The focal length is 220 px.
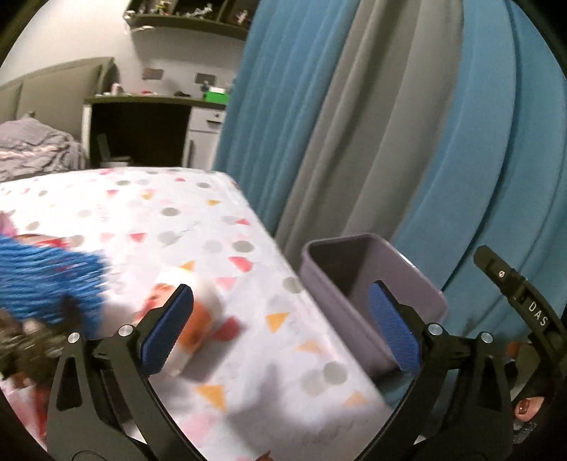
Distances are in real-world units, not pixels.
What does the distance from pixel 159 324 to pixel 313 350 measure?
194 mm

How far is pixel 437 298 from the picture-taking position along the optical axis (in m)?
0.304

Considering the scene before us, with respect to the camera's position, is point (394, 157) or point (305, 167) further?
point (305, 167)

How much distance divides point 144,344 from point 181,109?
1.396 metres

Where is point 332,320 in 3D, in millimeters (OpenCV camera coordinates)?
(68, 121, 255)

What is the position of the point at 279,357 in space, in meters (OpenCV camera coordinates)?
(-0.001, 0.137, 0.196)

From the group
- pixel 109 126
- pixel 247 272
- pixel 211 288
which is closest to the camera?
pixel 211 288

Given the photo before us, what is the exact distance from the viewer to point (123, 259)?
0.232 m

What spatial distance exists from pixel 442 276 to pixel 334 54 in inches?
21.88

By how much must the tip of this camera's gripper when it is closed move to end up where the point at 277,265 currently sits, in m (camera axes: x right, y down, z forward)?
(-0.004, 0.024, 0.196)

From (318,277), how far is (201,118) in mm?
1233

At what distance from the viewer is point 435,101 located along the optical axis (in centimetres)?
27.9

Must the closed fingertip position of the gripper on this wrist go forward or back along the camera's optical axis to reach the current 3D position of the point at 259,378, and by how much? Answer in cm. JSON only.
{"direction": "forward", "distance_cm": 3.8}

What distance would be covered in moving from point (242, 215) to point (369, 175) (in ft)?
0.884

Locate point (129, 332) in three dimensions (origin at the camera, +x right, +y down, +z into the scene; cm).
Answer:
(-5.8, 4.1, 6.0)

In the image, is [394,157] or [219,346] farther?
[394,157]

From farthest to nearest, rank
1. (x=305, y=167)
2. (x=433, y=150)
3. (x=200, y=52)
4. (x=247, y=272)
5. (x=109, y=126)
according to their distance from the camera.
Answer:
(x=200, y=52), (x=109, y=126), (x=305, y=167), (x=433, y=150), (x=247, y=272)

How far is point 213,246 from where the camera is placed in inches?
12.54

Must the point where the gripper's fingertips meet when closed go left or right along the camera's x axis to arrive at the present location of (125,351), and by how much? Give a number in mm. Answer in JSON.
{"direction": "left", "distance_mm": 53}

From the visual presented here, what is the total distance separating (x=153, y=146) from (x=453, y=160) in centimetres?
155.9

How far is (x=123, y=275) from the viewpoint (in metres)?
0.212

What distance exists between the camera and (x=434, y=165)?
1.072ft

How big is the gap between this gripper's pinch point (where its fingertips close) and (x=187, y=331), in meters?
0.091

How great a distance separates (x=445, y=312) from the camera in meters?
0.270

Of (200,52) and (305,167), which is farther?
(200,52)

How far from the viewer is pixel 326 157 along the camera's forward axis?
44.3cm

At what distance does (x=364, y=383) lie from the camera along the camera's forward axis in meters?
0.182
